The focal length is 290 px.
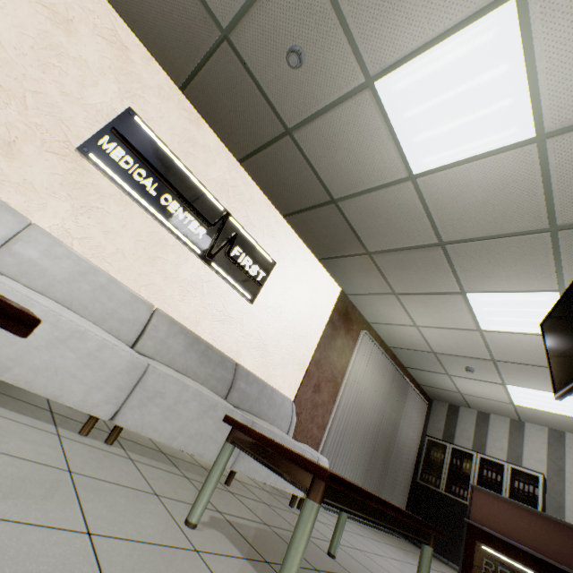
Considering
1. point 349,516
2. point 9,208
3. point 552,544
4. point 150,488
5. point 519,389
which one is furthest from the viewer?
point 519,389

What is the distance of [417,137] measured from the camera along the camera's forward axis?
8.63 ft

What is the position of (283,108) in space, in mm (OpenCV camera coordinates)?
(-33, -1844, 2973)

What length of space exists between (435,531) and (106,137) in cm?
412

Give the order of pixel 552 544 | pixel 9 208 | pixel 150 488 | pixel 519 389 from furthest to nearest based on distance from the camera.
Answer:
pixel 519 389, pixel 552 544, pixel 9 208, pixel 150 488

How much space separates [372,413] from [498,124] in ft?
17.1

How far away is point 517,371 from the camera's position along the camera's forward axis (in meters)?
5.02

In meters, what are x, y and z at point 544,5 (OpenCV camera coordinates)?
(1.55, -1.68, 1.72)

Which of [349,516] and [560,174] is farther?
[349,516]

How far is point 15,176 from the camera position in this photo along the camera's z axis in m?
2.38

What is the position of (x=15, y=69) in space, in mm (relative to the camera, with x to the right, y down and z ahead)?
(-2267, -1818, 2398)

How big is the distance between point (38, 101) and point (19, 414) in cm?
256

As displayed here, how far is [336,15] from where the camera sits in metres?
2.18

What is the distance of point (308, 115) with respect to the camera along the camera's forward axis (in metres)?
2.92

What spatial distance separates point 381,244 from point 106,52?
12.3 ft

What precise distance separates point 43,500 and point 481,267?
4.24m

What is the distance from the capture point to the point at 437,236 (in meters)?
3.46

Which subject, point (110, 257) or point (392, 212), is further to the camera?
point (392, 212)

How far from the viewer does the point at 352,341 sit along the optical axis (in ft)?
18.4

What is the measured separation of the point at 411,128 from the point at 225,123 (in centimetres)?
212

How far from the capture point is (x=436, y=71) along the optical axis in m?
2.19

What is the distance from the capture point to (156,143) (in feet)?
10.2

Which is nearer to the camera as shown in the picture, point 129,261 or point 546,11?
point 546,11
